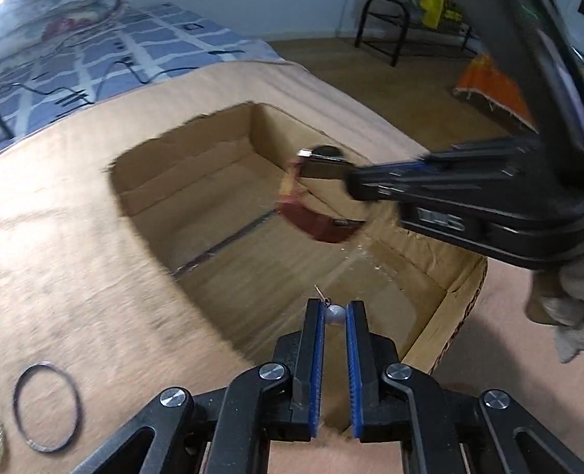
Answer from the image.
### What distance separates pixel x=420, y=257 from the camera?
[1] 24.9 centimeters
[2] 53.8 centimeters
1

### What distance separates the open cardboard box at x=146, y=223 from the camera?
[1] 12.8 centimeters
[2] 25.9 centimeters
2

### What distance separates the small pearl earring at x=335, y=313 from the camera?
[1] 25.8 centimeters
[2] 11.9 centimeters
2

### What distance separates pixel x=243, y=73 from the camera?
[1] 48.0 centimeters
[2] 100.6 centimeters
1

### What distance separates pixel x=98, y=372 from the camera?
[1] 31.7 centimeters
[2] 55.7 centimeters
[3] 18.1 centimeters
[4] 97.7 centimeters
3

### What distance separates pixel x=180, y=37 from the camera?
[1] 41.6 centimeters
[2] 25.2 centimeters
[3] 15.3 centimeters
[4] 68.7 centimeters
4

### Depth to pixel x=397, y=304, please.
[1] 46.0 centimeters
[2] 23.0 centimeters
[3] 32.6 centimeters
2

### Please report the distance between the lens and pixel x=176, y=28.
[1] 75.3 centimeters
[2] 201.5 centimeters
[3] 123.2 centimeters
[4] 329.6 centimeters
1

